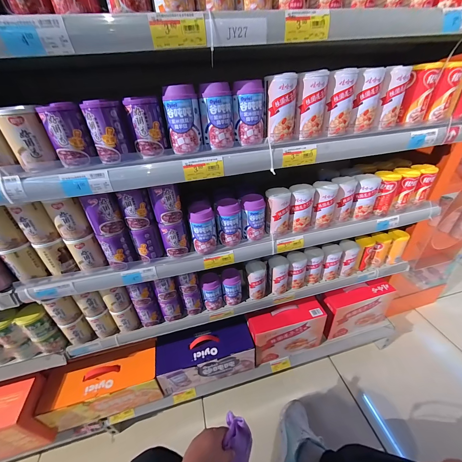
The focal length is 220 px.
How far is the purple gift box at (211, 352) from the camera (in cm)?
81.7
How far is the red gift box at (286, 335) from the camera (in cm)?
83.7
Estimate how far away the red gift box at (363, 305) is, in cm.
88.7
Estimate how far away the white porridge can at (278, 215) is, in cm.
59.2
